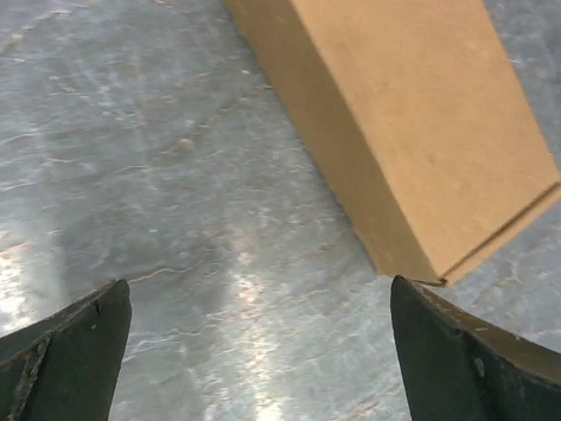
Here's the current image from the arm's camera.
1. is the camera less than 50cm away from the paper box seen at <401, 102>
yep
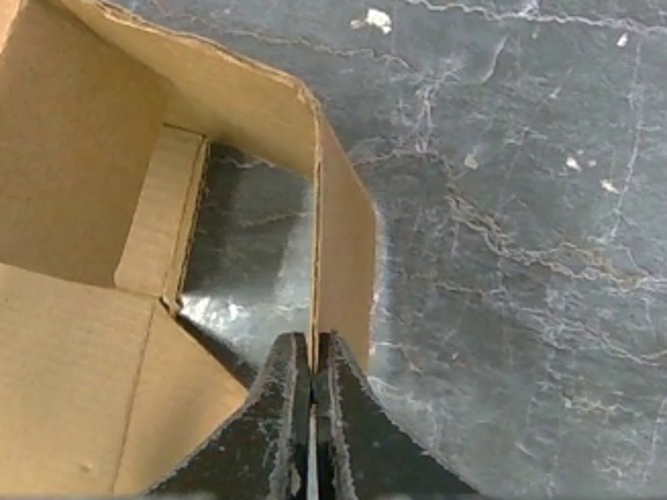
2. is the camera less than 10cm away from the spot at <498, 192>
nope
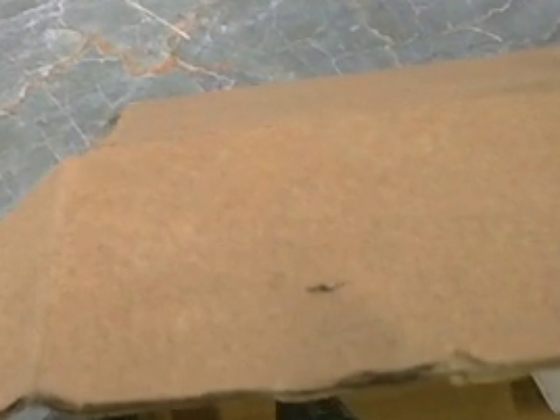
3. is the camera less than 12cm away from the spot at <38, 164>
nope
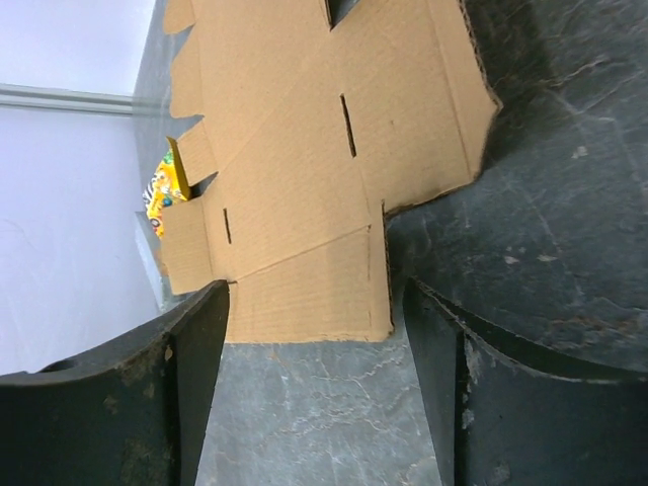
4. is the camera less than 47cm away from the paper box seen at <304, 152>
yep
